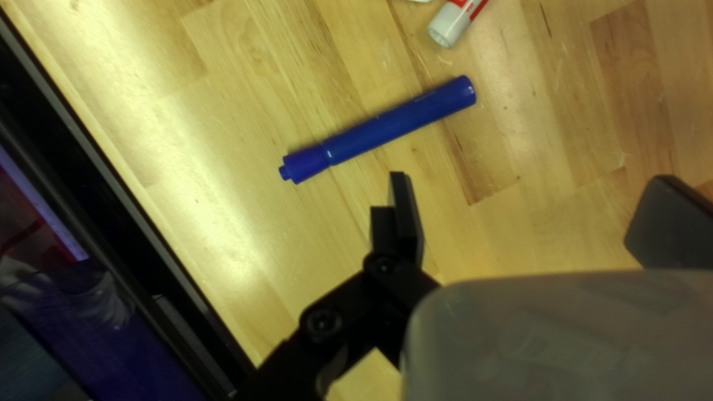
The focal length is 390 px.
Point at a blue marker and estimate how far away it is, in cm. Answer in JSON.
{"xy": [386, 130], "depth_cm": 22.3}
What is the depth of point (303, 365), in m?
0.09
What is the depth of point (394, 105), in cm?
23.5
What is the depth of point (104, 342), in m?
0.29
